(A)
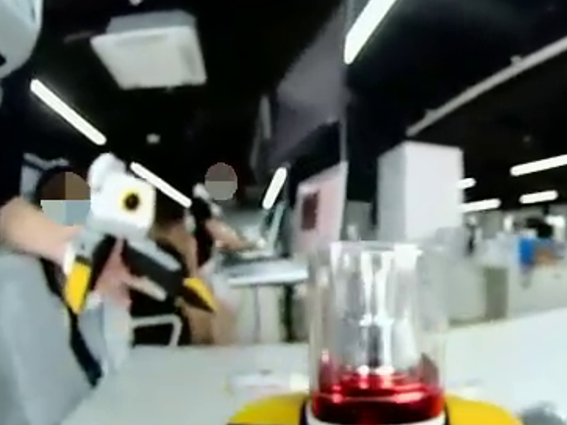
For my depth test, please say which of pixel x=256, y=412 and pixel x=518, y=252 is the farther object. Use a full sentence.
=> Between pixel x=256, y=412 and pixel x=518, y=252, the greater distance from the camera belongs to pixel x=518, y=252.
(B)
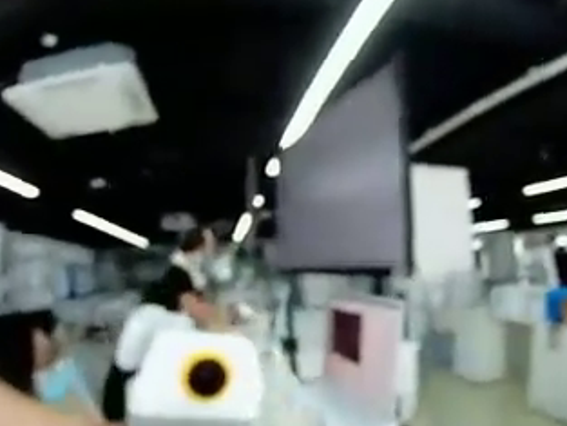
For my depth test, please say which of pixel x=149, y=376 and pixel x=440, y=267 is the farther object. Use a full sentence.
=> Of pixel x=149, y=376 and pixel x=440, y=267, the one farther from the camera is pixel x=440, y=267.
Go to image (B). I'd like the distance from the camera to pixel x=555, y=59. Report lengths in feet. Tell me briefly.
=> Pixel x=555, y=59 is at a depth of 7.3 ft.
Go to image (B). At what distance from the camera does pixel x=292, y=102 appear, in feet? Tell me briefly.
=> The distance from the camera to pixel x=292, y=102 is 11.3 ft.
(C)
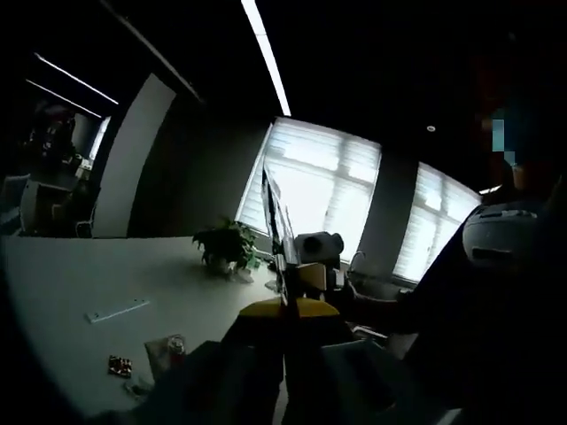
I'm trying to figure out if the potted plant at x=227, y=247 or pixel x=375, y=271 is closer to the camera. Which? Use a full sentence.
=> Looking at the potted plant at x=227, y=247 and pixel x=375, y=271, what sits nearer the lens is the potted plant at x=227, y=247.
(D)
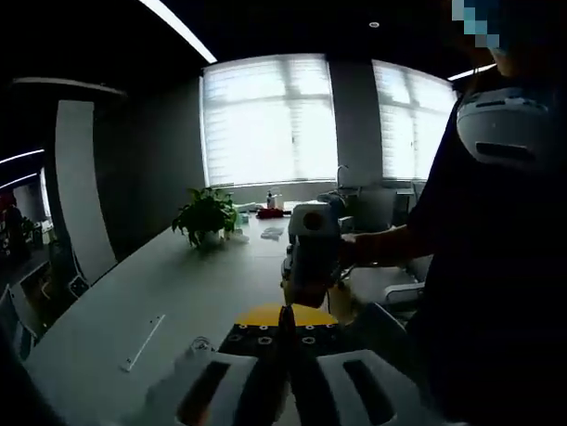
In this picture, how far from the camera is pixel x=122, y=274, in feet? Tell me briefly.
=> Pixel x=122, y=274 has a depth from the camera of 2.5 ft.
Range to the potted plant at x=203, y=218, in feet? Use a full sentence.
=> The camera is separated from the potted plant at x=203, y=218 by 3.3 ft.
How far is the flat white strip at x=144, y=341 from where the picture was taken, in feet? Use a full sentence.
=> The scene depth at the flat white strip at x=144, y=341 is 1.3 ft.
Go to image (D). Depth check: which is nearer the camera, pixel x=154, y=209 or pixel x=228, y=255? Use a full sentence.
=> Of pixel x=154, y=209 and pixel x=228, y=255, the lower depth value goes to pixel x=228, y=255.
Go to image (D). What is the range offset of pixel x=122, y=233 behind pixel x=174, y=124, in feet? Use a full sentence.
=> Along the optical axis, pixel x=122, y=233 lies beyond pixel x=174, y=124 by 1.4 ft.
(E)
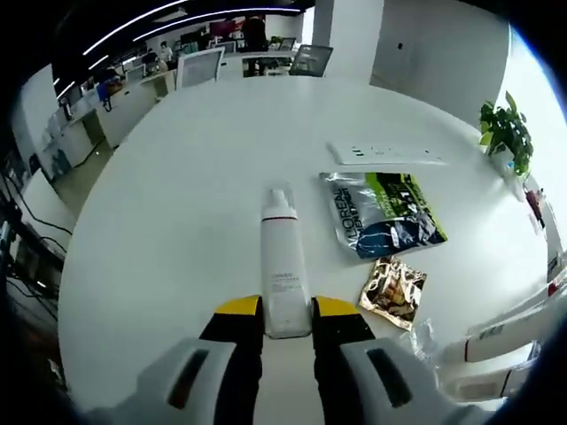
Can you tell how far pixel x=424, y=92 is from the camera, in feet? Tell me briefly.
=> The range from the camera to pixel x=424, y=92 is 5.5 ft.
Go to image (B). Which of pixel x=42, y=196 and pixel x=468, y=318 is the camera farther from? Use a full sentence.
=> Of the two, pixel x=42, y=196 and pixel x=468, y=318, the farther is pixel x=42, y=196.
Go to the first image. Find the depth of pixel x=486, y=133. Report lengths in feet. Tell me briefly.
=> Pixel x=486, y=133 sits 13.1 ft from the camera.
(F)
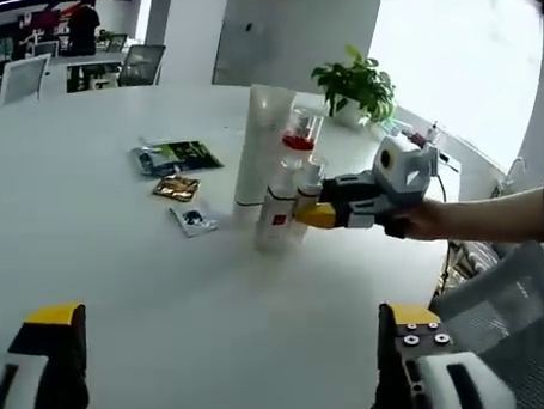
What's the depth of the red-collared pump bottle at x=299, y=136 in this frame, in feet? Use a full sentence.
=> From the look of it, the red-collared pump bottle at x=299, y=136 is 1.0 ft from the camera.
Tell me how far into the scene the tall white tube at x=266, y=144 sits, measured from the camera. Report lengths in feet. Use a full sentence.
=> The tall white tube at x=266, y=144 has a depth from the camera of 0.9 ft.
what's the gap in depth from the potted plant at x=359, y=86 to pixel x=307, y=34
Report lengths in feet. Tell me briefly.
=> Depth-wise, pixel x=307, y=34 exceeds the potted plant at x=359, y=86 by 5.0 ft.
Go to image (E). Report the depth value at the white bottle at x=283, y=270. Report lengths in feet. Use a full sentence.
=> The distance from the camera to the white bottle at x=283, y=270 comes out to 0.4 ft.
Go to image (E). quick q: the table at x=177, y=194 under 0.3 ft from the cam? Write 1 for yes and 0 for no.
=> 0
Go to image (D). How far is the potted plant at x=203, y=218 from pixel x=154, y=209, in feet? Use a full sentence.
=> The Euclidean distance from the potted plant at x=203, y=218 to pixel x=154, y=209 measures 7.2 ft.
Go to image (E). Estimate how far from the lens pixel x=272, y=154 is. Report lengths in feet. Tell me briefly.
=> Along the camera's viewing axis, pixel x=272, y=154 is 0.8 ft out.
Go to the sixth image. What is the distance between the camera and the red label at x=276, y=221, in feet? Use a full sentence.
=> From where the picture was taken, the red label at x=276, y=221 is about 1.0 ft away.
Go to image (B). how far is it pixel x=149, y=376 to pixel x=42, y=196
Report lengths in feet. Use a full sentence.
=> The segment joining pixel x=149, y=376 and pixel x=42, y=196 has a length of 19.3 ft.
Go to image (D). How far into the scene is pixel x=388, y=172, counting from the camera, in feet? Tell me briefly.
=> Pixel x=388, y=172 appears at a camera distance of 7.9 ft.
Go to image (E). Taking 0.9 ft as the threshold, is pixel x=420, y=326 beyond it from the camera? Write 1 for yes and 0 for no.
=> 0
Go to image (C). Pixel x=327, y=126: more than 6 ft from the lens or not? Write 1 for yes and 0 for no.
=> 1
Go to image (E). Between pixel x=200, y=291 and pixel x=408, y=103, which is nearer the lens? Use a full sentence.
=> Of the two, pixel x=408, y=103 and pixel x=200, y=291, the one nearest the camera is pixel x=200, y=291.
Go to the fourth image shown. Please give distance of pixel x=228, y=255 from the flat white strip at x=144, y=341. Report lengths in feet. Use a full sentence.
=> A string stretched from pixel x=228, y=255 to the flat white strip at x=144, y=341 would measure 2.1 ft.
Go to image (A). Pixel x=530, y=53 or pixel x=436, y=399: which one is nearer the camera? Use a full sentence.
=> Between pixel x=530, y=53 and pixel x=436, y=399, the one more in the foreground is pixel x=436, y=399.
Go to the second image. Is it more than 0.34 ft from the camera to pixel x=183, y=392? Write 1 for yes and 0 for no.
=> 1
